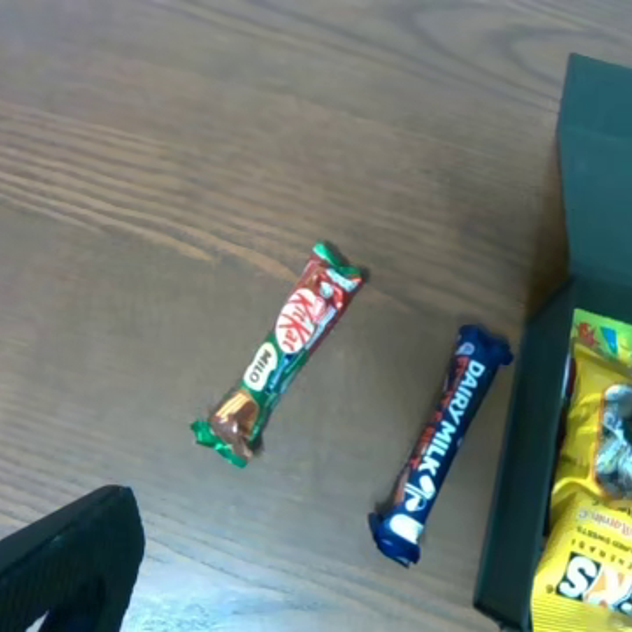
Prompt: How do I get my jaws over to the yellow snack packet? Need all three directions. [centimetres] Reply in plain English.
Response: The arm brings its fingertips to the yellow snack packet by translating the gripper 9.3 cm to the right, 14.6 cm down and 10.6 cm forward.

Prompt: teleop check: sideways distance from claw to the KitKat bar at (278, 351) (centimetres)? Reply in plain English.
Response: The side offset from the fingertips to the KitKat bar at (278, 351) works out to 6.9 cm to the left.

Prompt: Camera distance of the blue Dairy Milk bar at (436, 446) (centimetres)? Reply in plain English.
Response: The blue Dairy Milk bar at (436, 446) has a depth from the camera of 32.1 cm.

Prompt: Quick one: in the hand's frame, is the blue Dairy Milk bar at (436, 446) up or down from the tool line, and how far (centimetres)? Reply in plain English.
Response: The TCP, moving up or down in the gripper's frame to center on the blue Dairy Milk bar at (436, 446), needs to go 13.5 cm down.

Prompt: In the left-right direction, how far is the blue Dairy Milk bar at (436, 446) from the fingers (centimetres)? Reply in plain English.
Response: Laterally, the blue Dairy Milk bar at (436, 446) lies away from the gripper tips by 2.2 cm to the right.

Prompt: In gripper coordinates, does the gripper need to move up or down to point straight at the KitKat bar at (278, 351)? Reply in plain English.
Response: To aim directly at the KitKat bar at (278, 351), the end effector must shift, in its own frame, down.

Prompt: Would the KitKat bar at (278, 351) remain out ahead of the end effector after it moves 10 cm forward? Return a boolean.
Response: true

